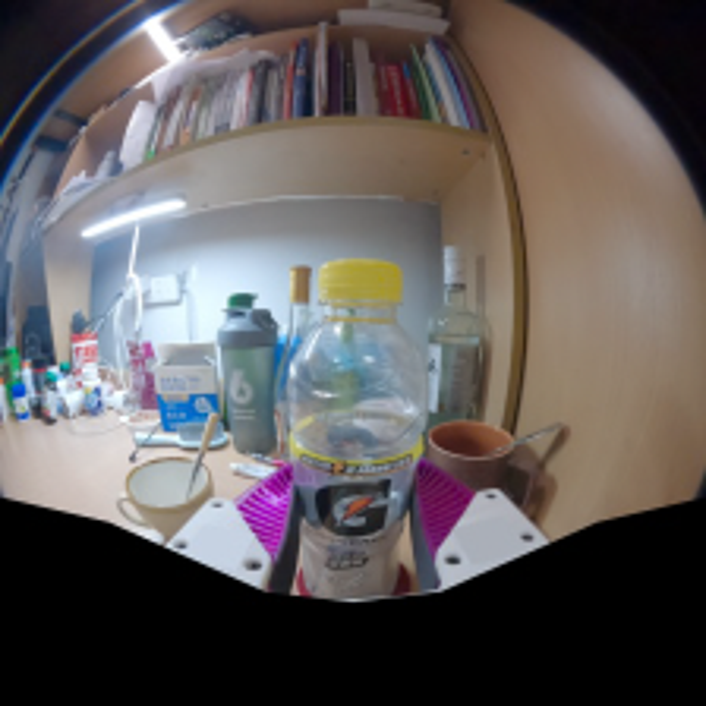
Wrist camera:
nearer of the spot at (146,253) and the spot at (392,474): spot at (392,474)
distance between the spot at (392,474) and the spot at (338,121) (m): 0.370
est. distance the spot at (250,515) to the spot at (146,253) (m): 0.872
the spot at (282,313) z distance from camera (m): 0.671
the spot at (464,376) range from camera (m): 0.338
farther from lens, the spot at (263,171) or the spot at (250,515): spot at (263,171)
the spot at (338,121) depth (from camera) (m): 0.252
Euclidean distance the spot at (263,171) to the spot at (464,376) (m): 0.448
